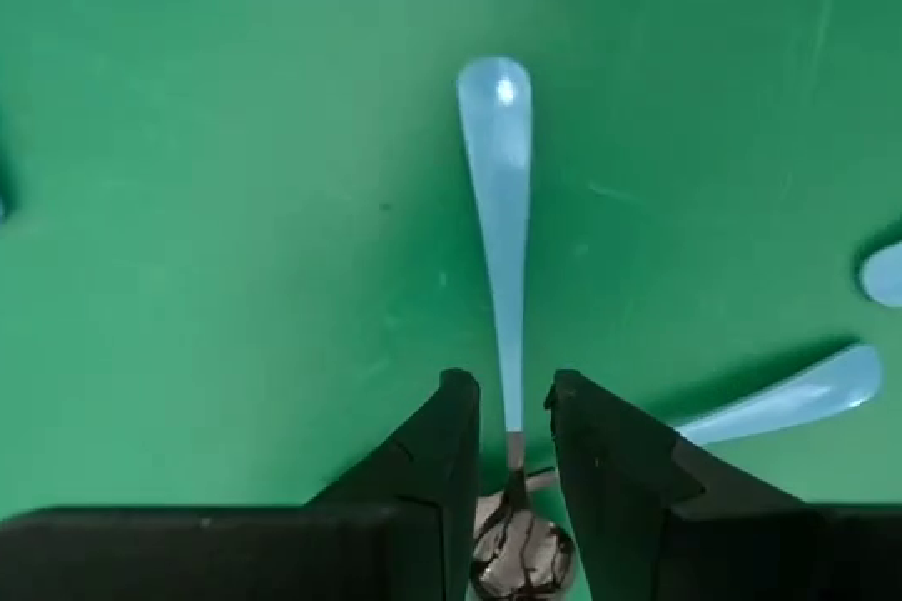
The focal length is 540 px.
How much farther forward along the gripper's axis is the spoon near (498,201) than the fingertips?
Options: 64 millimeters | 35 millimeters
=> 35 millimeters
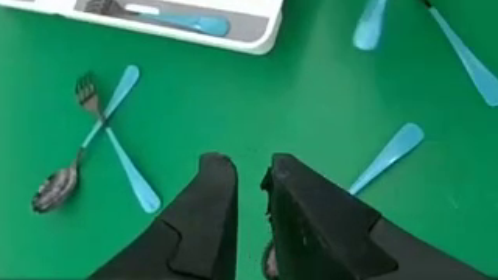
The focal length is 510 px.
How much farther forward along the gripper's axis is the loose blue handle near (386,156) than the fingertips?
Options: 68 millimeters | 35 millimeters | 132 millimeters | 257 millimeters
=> 257 millimeters
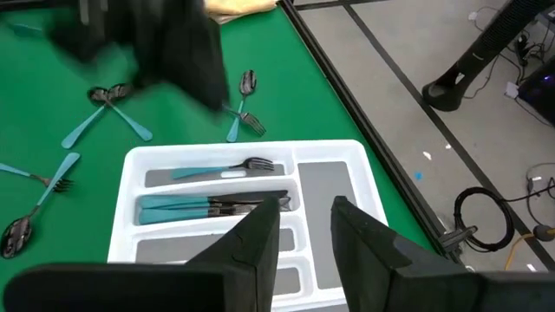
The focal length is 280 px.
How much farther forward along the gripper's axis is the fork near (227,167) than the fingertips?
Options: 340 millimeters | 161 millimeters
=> 340 millimeters
